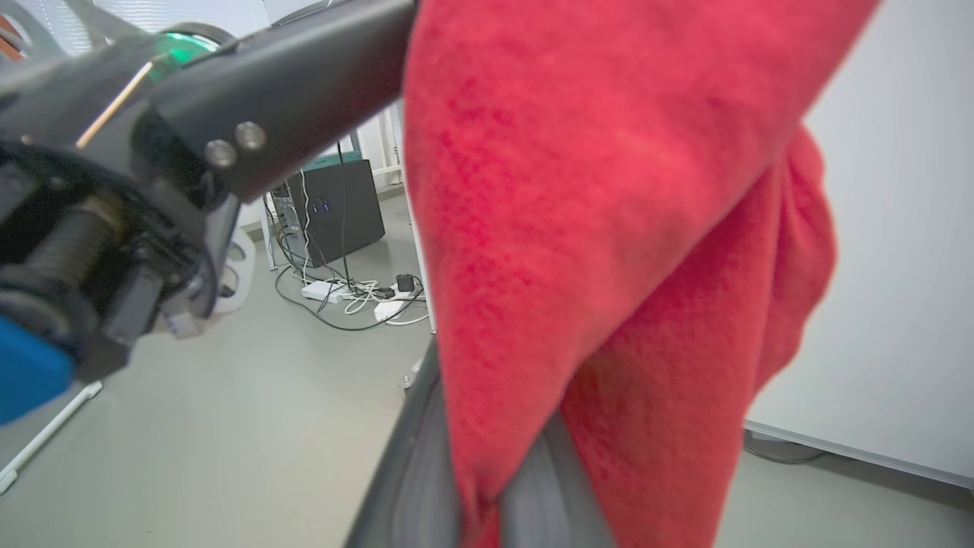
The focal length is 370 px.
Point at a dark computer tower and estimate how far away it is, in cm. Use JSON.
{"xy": [332, 200], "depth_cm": 189.4}
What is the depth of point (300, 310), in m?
1.436
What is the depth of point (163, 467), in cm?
77.4
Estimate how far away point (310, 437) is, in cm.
82.2
